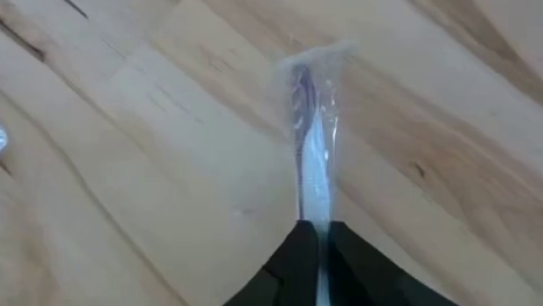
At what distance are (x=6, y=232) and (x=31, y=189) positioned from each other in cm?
1.7

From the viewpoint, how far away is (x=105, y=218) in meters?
0.127

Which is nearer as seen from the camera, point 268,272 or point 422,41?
point 268,272

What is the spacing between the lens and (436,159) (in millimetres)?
121

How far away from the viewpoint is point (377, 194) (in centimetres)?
12.1

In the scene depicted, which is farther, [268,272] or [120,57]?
[120,57]

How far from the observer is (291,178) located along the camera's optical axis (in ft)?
0.407

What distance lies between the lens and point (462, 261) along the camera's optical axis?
117 mm

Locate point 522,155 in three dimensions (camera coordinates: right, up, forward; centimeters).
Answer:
(8.2, -0.1, 12.0)

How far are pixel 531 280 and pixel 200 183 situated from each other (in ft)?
0.367

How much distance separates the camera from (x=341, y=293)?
0.261ft

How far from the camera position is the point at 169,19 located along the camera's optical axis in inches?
5.26

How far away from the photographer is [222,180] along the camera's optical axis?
12.6 cm

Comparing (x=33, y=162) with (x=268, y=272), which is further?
(x=33, y=162)

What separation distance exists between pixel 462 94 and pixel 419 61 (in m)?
0.018

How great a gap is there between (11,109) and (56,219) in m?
0.042

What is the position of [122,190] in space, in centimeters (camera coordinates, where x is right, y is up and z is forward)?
(-5.0, -1.3, 12.8)

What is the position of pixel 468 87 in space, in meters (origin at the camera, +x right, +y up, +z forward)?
(0.065, 0.022, 0.124)

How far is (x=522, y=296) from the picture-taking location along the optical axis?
11.4cm

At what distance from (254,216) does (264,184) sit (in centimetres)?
1.1
